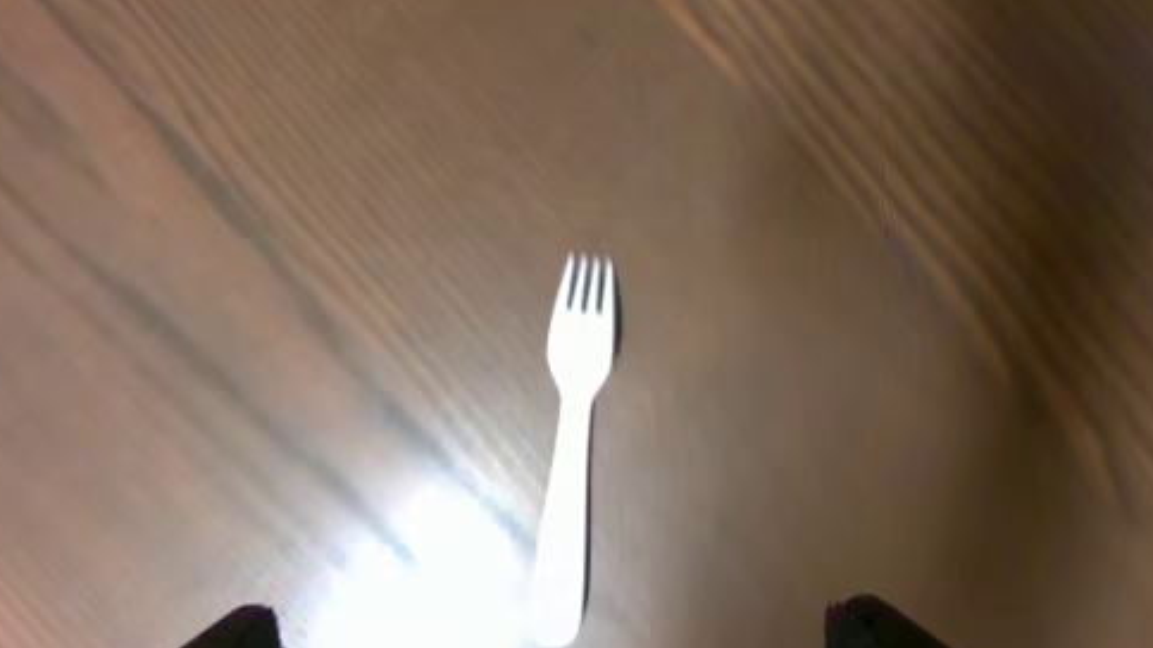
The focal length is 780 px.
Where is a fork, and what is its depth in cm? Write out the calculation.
Position in the image: (582, 334)
Opposite edges: (553, 647), (589, 256)
Apparent size = sqrt((589 - 553)^2 + (647 - 256)^2) = 393 px
Actual size ≈ 16.7 cm
Distance = focal length * actual size / apparent size = 780 * 16.7 / 393 = 33.1 cm
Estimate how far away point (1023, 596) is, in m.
0.31
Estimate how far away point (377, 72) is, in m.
0.32
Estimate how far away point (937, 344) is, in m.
0.31
